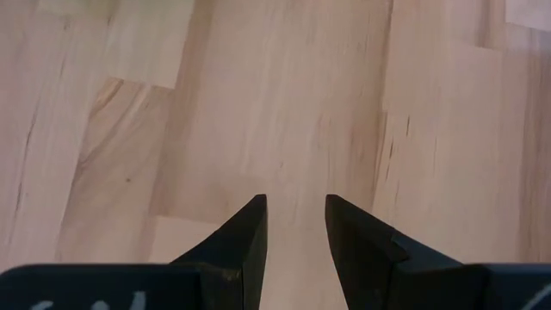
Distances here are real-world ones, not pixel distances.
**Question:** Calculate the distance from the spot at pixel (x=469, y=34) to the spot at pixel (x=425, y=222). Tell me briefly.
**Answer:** Just about 5.7 in.

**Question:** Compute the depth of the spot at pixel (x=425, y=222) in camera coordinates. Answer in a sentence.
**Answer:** The spot at pixel (x=425, y=222) sits about 7.3 in away.

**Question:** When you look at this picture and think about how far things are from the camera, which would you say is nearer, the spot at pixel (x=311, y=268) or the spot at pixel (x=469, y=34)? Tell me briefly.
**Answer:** Going with the spot at pixel (x=311, y=268).

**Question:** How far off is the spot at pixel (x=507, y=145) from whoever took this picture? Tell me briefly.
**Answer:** Depth: 7.9 in.

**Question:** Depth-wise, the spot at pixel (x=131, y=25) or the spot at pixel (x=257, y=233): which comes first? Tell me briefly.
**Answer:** The spot at pixel (x=257, y=233), I think.

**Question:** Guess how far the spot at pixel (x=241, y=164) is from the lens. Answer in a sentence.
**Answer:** I'd estimate 6.9 in.

